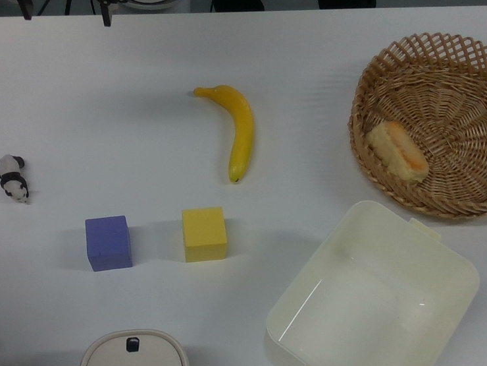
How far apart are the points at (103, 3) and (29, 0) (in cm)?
9.6
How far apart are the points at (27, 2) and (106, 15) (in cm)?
9.2
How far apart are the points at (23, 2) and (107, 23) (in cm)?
9.4
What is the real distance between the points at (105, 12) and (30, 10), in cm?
9.3
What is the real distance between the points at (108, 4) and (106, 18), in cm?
2.7
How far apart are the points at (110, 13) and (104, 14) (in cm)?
0.8
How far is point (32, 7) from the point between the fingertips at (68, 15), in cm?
4.3
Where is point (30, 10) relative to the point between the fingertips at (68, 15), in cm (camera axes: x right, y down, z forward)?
-4.2, -0.3, -0.8
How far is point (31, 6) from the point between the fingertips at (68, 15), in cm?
4.3
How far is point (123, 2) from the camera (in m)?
0.635
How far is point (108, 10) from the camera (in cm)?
65.8
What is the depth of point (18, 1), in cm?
65.9
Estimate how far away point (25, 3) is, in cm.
66.1
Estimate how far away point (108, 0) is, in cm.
63.5
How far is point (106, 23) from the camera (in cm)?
67.4
